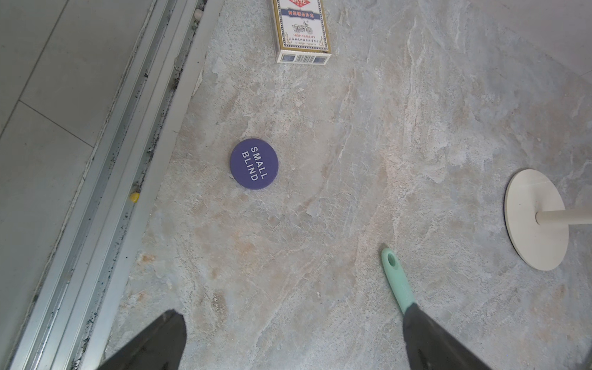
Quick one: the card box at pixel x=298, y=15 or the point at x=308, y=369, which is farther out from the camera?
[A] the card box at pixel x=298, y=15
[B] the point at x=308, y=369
A
